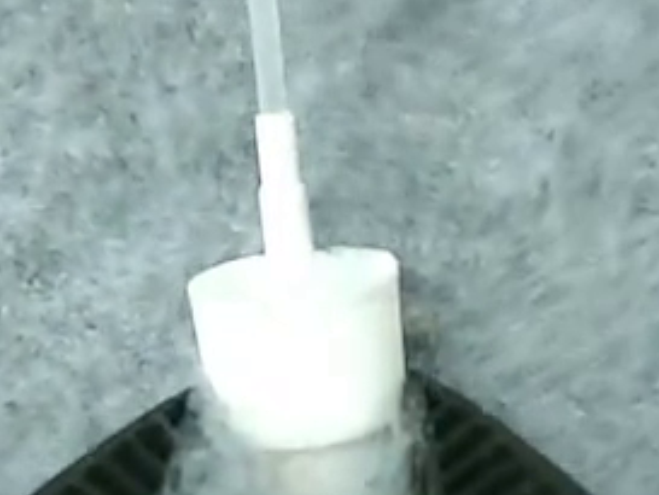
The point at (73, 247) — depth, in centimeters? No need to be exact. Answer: Approx. 13 cm.
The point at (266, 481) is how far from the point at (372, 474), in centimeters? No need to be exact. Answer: Approx. 1 cm.
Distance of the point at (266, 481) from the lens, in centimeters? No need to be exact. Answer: Approx. 11 cm.
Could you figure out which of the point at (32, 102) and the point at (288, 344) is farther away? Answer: The point at (32, 102).
